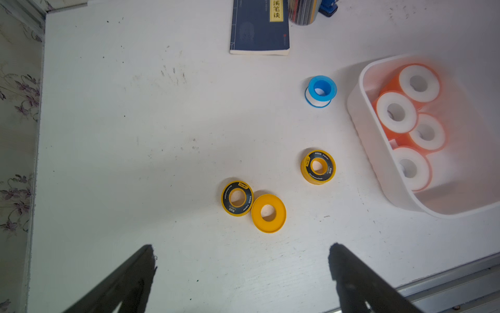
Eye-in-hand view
**How far is it from the fingertips to the blue-and-white roll? Report lengths in cm. Leave out the unit.**
34.7

**How far is it from the fingertips to the dark blue book? Report lengths in cm. Leave out the unit.**
43.0

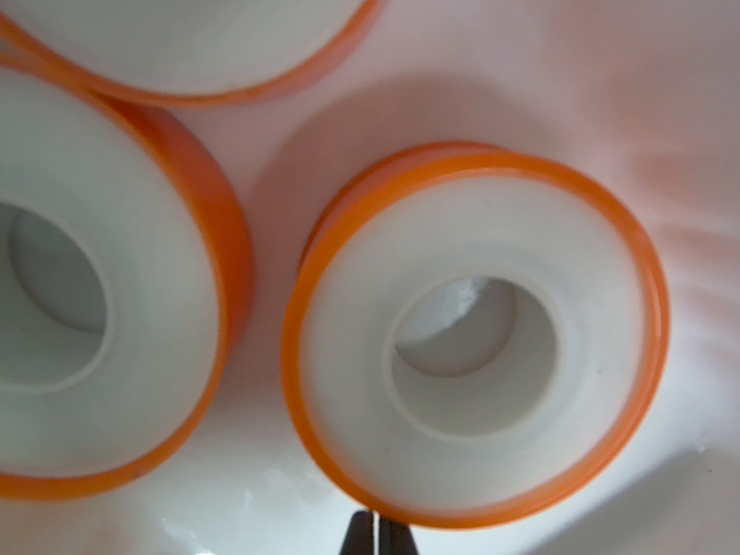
**How far is it from the fingertips to the outermost orange roll at x=19, y=248? Report lengths in cm. Leave out the unit.**
9.2

